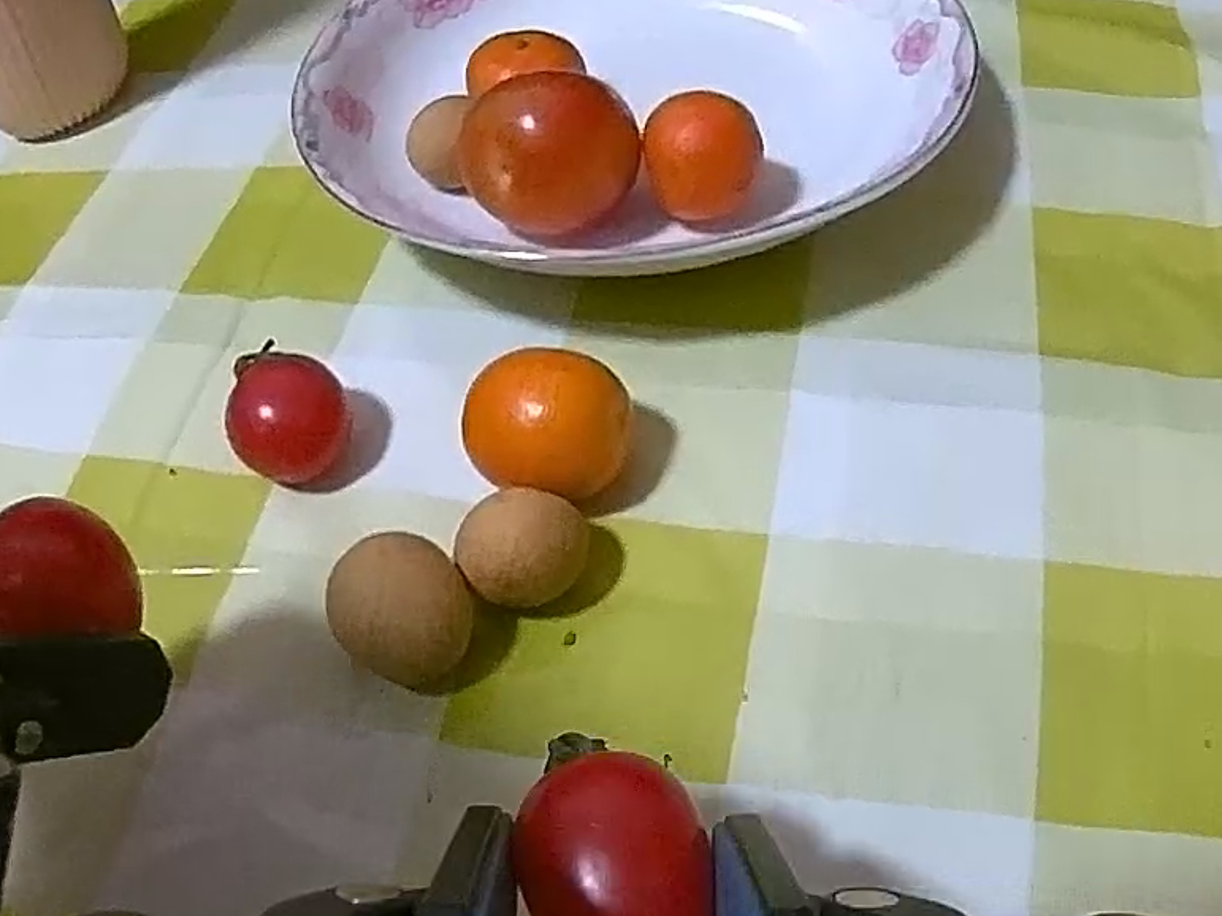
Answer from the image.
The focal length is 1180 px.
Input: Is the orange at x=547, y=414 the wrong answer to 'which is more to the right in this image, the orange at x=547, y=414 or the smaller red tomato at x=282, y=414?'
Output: No.
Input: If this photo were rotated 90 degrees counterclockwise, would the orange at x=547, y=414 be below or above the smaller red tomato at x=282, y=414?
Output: Above.
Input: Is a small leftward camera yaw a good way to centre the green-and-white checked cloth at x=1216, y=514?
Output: No.
